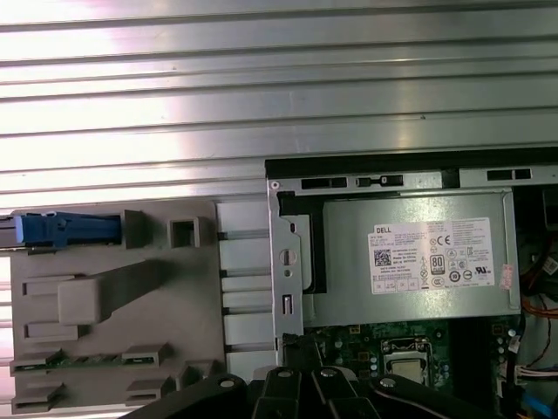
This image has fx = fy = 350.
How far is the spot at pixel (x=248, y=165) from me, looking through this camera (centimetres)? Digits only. 37.1
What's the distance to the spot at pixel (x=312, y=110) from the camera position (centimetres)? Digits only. 37.4
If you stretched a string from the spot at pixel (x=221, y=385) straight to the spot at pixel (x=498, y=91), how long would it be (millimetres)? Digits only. 423
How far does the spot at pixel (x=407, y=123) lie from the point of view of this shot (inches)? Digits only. 14.8
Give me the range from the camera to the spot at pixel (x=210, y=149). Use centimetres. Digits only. 37.0
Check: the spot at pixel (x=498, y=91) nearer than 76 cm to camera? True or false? true
